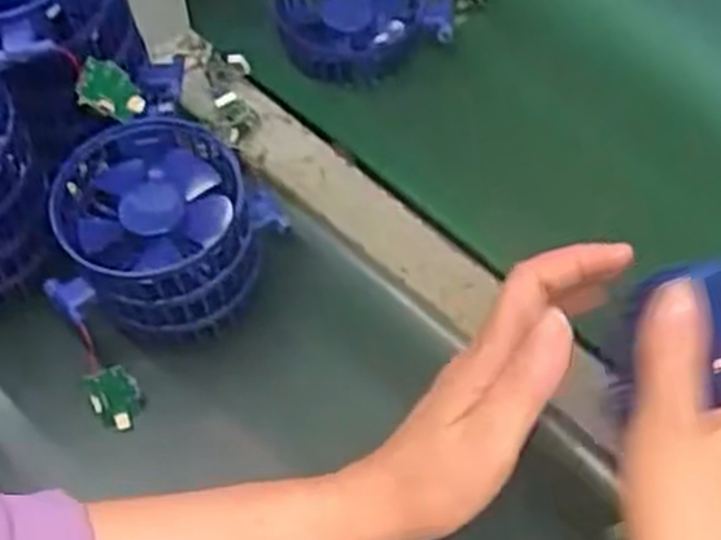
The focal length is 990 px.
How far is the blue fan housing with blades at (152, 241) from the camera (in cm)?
50.2
